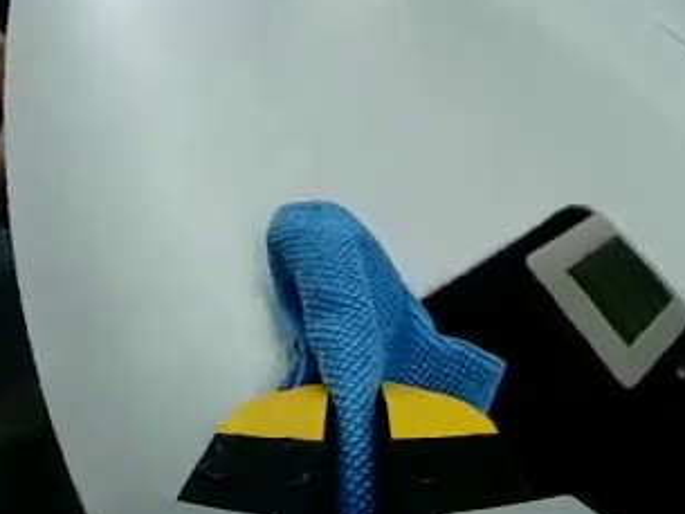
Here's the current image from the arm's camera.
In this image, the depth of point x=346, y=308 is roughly 121 mm.
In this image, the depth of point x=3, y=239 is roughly 158 mm.
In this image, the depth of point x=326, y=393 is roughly 105 mm.
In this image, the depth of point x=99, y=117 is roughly 194 mm.
